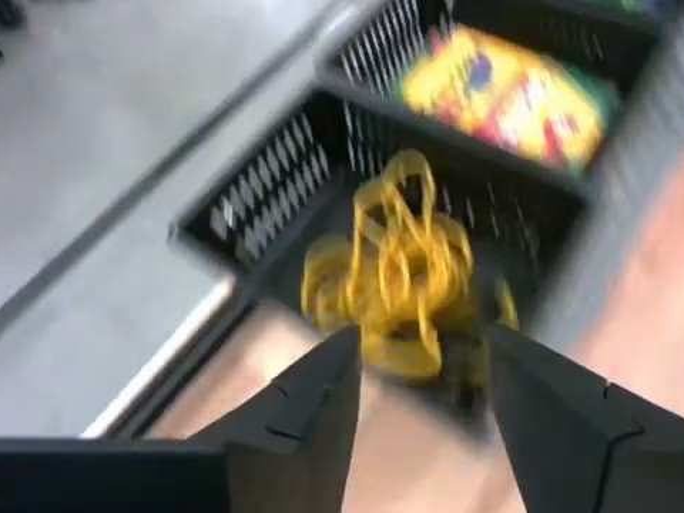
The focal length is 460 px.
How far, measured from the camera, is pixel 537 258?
22.2 cm

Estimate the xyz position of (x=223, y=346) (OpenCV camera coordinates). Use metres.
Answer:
(-0.096, 0.074, 0.387)

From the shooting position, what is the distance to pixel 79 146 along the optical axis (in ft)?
6.284

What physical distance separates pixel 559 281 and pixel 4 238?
2.017m

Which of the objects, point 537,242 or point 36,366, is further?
point 36,366

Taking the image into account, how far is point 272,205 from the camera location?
0.250 m

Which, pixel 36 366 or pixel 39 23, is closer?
pixel 36 366

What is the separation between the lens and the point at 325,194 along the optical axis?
0.889ft

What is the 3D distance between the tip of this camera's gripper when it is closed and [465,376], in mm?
101

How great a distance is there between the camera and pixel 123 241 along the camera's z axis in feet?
5.392

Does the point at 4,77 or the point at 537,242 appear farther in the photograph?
the point at 4,77

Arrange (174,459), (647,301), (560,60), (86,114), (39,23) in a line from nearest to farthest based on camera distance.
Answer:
1. (174,459)
2. (560,60)
3. (647,301)
4. (86,114)
5. (39,23)

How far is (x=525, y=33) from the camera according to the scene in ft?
0.868

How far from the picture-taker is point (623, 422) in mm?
59

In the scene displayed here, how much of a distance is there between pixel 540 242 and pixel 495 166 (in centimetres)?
4.5

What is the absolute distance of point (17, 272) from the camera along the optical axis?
5.462 ft

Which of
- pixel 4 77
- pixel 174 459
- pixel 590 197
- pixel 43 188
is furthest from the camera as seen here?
pixel 4 77

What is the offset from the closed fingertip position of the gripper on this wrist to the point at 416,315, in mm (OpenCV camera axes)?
(11, 4, 81)

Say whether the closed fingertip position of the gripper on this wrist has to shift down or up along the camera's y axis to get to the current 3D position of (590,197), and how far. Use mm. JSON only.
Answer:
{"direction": "up", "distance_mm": 45}

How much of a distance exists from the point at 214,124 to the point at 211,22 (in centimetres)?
66.1

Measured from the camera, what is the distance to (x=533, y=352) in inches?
3.37

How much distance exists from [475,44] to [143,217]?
1600 millimetres

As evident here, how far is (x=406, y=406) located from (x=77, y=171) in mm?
1887

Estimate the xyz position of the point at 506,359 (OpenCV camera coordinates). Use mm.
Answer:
(33, 21, 90)

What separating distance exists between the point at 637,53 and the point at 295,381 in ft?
0.851

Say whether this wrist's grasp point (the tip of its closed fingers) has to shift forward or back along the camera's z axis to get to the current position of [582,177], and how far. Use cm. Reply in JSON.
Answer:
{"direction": "forward", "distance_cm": 7.9}

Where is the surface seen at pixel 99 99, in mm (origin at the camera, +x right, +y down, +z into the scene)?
(-1015, -661, 2033)
